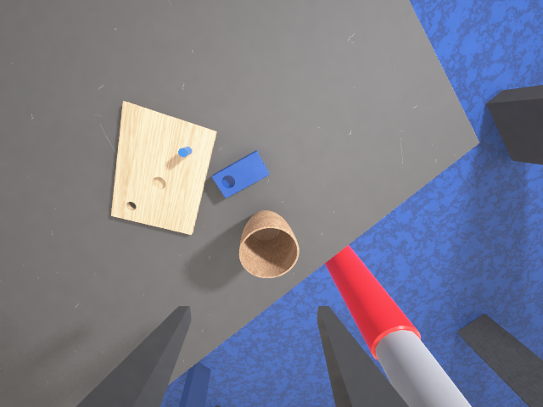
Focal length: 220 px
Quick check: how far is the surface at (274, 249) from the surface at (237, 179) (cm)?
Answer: 10.3
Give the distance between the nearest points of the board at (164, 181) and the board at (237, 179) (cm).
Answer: 0.8
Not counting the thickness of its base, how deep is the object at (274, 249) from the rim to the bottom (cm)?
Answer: 6.6
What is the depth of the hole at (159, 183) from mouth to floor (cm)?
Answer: 0.5
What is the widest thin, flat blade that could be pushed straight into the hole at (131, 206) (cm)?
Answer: 1.2
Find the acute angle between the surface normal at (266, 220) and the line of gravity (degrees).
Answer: 87
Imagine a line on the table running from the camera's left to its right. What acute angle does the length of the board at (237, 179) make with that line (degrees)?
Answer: 28
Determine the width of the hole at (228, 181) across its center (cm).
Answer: 1.6
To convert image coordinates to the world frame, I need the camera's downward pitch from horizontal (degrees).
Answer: 70
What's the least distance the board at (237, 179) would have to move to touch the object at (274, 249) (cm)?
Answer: 3.5
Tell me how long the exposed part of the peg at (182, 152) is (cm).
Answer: 2.0
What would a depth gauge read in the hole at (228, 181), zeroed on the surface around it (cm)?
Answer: 0.7
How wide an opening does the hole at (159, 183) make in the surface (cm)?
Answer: 1.5
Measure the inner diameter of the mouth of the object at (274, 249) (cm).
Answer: 6.0
